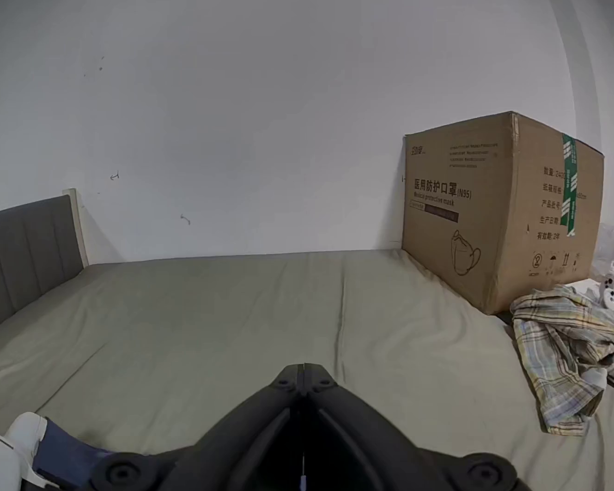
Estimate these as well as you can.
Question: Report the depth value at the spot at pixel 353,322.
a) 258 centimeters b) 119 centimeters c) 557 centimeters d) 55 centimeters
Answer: d

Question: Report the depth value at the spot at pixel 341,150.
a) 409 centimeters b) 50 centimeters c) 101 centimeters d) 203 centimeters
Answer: c

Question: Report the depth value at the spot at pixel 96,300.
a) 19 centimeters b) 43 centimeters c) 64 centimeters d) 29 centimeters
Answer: c

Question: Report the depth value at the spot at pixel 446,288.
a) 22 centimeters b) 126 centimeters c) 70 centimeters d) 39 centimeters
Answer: c

